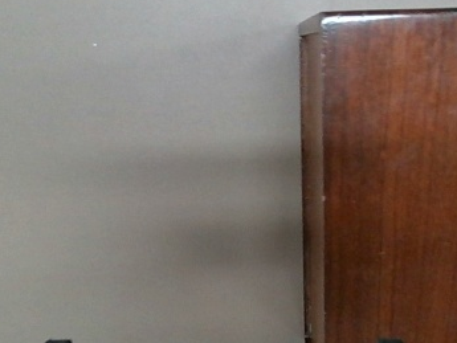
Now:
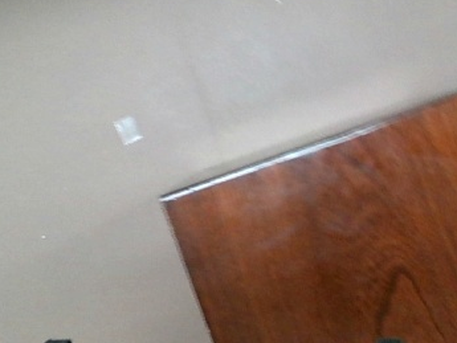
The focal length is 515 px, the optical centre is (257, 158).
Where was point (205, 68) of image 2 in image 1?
out of view
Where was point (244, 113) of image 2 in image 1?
out of view
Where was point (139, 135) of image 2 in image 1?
out of view
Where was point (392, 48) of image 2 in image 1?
out of view
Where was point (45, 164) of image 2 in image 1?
out of view
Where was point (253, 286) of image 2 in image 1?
[396, 161]
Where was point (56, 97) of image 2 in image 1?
out of view
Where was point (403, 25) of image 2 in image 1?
out of view
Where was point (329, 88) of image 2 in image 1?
out of view
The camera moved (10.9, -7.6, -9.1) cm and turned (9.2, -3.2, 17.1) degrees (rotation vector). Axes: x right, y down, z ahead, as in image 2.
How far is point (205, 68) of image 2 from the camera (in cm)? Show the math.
Same point in image 1: out of view, so can't triangulate
Depth by eye ~ 59.5 cm
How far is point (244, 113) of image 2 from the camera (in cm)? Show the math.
Same point in image 1: out of view, so can't triangulate
Depth by eye ~ 59.8 cm
